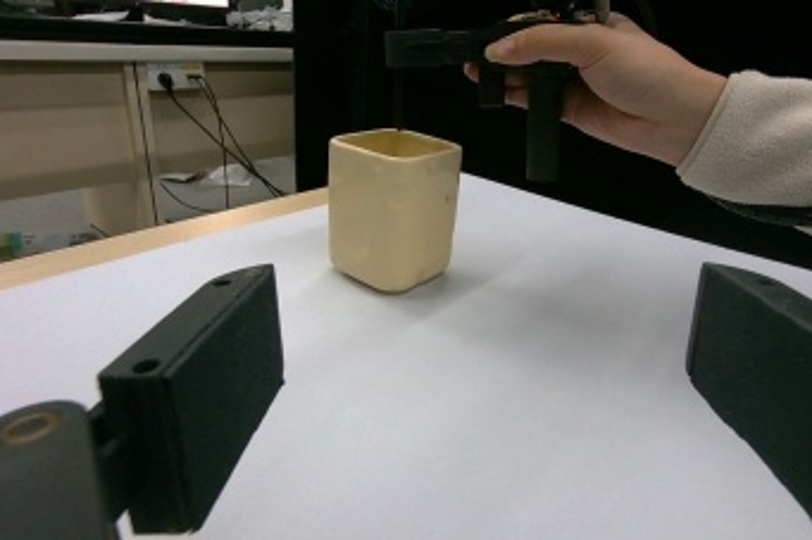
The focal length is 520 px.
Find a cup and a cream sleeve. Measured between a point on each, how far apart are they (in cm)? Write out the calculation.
Cup: at (394, 165), depth ≈ 35.5 cm
Cream sleeve: at (803, 143), depth ≈ 29.0 cm
Gap across the image ≈ 23.8 cm
Depth gap = 35.5 − 29.0 = 6.5 cm
Total distance = √(gap across the image² + depth gap²) = √(23.8² + 6.5²) = 24.7 cm
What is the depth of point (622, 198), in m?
1.074
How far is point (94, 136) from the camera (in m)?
1.392
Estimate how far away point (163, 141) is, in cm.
154.4
